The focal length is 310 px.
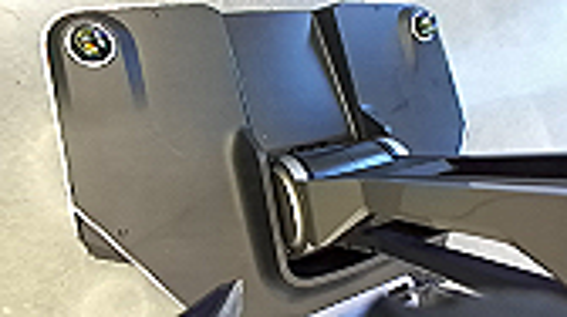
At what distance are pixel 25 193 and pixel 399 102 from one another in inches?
28.70

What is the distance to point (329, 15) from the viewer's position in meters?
0.53

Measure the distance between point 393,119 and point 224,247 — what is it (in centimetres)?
35.0

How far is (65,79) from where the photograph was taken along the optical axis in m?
0.36

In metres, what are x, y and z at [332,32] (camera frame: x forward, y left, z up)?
(0.528, -0.085, 0.219)

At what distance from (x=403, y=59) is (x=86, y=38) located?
491mm

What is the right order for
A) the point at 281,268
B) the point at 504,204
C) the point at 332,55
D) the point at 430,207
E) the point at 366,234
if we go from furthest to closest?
1. the point at 332,55
2. the point at 281,268
3. the point at 366,234
4. the point at 430,207
5. the point at 504,204

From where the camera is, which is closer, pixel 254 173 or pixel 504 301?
pixel 504 301

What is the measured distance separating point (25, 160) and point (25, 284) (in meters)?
0.24

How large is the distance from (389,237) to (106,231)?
31.7cm

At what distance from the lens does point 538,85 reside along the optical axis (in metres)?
1.14

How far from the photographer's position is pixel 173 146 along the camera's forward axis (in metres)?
0.40

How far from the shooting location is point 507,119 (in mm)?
1079

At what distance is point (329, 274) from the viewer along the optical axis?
0.41 meters

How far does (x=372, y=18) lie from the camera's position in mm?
539

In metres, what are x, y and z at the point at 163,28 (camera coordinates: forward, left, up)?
(0.413, 0.161, 0.176)

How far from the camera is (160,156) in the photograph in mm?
388

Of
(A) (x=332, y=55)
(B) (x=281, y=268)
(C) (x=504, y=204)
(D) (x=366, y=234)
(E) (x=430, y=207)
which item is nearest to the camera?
(C) (x=504, y=204)

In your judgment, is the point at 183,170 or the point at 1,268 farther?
the point at 1,268

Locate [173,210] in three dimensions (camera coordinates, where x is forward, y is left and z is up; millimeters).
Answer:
(384, 137, -66)

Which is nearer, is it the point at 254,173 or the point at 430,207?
the point at 430,207

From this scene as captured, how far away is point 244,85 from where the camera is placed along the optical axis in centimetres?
47.4

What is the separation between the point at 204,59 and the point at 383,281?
16.84 inches
